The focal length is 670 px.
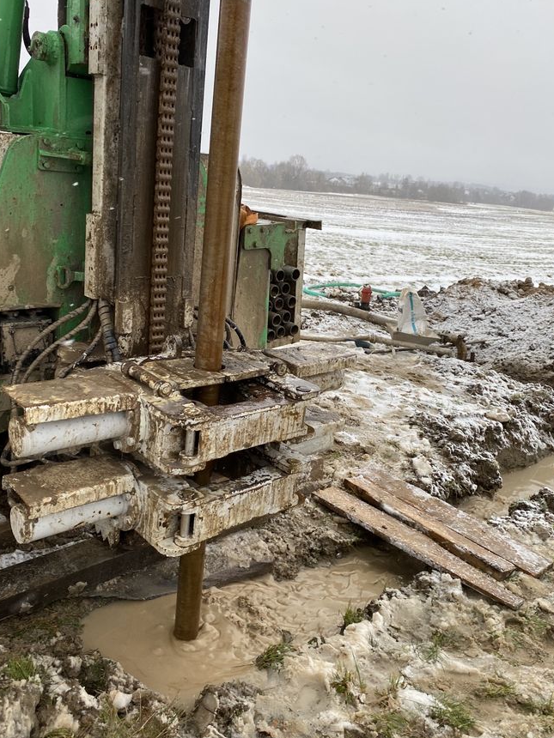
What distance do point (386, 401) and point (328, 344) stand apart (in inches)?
79.9

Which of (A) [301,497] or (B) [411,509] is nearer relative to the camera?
(A) [301,497]

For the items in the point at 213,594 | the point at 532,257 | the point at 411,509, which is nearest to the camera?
the point at 213,594

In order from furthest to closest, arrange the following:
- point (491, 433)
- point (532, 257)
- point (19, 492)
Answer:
point (532, 257) → point (491, 433) → point (19, 492)

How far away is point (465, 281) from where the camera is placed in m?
11.7

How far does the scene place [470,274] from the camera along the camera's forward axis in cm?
1653

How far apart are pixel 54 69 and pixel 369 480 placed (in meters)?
3.02

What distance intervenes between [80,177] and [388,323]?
641cm

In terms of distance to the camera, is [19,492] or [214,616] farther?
[214,616]

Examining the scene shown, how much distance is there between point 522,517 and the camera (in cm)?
442

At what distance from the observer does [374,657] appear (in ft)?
9.56

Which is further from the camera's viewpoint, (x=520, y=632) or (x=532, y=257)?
(x=532, y=257)

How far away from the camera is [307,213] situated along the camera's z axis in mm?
28313

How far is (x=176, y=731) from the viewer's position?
2.41 metres

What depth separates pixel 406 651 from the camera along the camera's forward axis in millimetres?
2967

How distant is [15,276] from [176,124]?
101cm

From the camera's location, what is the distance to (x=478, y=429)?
562cm

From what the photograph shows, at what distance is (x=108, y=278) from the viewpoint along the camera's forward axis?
9.98 feet

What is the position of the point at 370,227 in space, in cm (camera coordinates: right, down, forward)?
(380, -575, 2701)

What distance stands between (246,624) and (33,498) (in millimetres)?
1368

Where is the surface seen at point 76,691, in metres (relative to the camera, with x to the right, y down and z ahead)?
(-0.73, 1.18, 2.45)

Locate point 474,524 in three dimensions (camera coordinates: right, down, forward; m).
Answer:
(1.18, 0.93, 4.01)

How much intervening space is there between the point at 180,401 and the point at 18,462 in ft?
2.32
